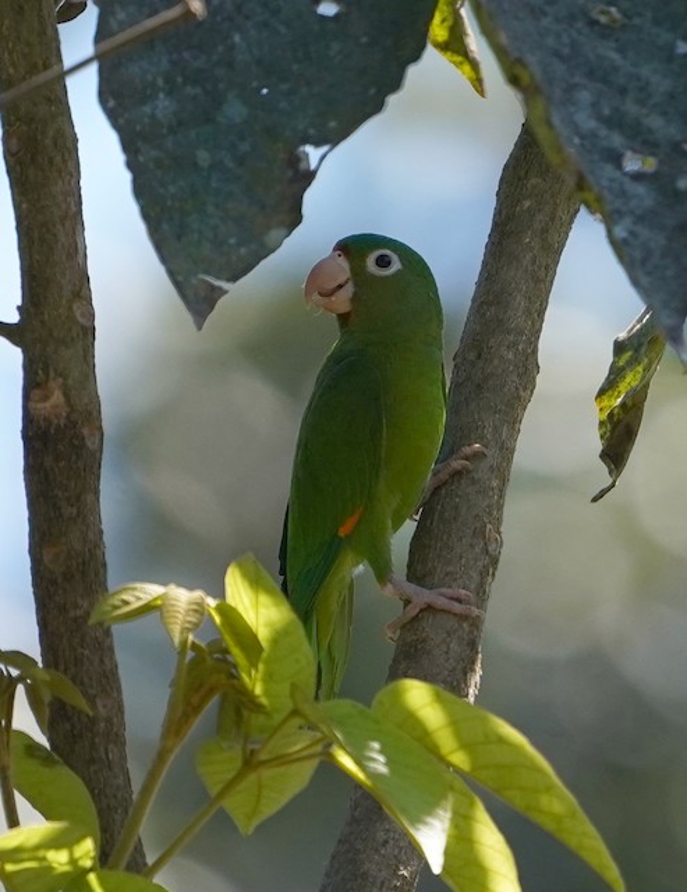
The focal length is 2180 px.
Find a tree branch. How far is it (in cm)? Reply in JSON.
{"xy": [473, 495], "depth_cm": 75.9}
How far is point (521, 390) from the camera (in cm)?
77.4
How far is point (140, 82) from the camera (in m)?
0.52
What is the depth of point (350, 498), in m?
1.03
